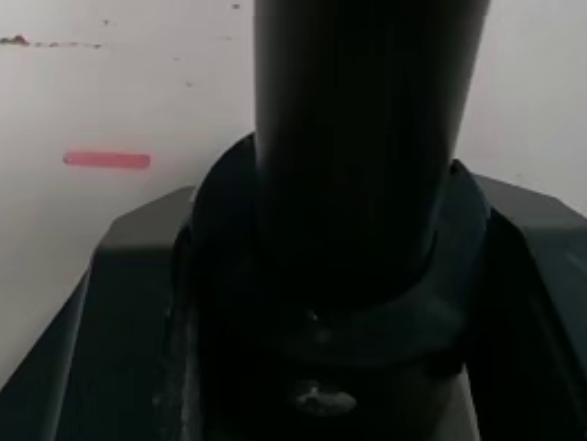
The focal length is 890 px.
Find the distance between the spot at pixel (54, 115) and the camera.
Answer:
approximately 0.12 metres
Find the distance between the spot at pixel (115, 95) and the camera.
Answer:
approximately 0.12 metres
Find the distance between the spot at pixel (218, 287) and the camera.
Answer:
approximately 0.08 metres
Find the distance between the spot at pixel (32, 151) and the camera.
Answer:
approximately 0.11 metres
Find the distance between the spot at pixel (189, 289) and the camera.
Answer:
approximately 0.08 metres
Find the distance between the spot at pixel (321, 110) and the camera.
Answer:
approximately 0.06 metres
